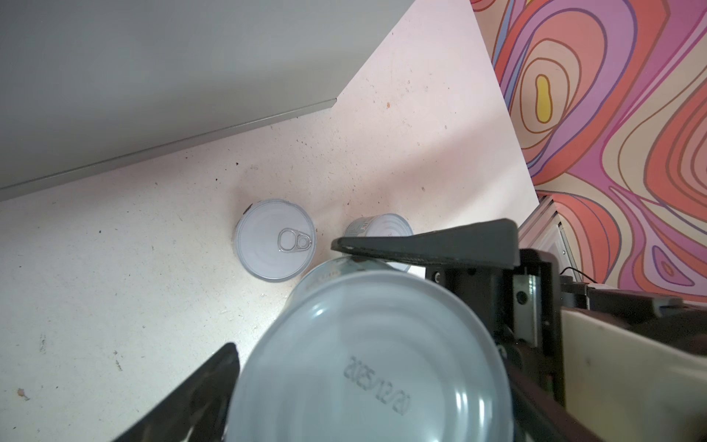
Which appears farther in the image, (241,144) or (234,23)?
(241,144)

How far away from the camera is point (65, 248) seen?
0.688 feet

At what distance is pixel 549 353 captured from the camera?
0.353ft

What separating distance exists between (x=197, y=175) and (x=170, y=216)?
4.6cm

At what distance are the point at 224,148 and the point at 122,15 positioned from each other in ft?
0.58

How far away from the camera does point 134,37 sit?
4.53 inches

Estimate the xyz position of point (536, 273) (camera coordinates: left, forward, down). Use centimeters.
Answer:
(-8.6, 11.8, 2.5)

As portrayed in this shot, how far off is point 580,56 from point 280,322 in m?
0.67

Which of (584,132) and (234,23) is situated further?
(584,132)

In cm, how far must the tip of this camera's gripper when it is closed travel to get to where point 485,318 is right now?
7.6

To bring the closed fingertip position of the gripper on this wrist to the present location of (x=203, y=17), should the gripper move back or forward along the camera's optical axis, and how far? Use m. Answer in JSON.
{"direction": "forward", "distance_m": 0.027}

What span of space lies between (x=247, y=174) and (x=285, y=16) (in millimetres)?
174

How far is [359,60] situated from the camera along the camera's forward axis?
24.5 cm

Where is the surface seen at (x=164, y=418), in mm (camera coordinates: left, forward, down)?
(47, 61, 47)

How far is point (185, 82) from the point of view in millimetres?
161

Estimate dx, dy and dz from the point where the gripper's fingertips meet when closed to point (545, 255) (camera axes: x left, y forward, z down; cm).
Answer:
(-9.0, 2.2, -3.4)

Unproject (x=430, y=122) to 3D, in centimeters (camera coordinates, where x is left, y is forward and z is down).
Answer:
(-12.9, 42.9, -15.3)

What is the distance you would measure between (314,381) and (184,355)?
0.828 ft

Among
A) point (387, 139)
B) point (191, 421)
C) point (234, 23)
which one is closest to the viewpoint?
point (191, 421)

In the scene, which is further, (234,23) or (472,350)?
(234,23)

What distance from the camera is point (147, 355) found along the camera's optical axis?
230mm

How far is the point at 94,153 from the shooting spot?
194 millimetres

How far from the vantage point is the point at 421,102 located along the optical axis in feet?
1.39

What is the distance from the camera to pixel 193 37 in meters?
0.13

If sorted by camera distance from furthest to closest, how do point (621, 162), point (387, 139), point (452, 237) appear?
point (621, 162), point (387, 139), point (452, 237)

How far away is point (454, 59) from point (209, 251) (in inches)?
20.17

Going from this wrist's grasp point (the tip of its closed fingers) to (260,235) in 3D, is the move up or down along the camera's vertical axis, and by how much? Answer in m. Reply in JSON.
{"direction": "up", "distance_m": 0.034}
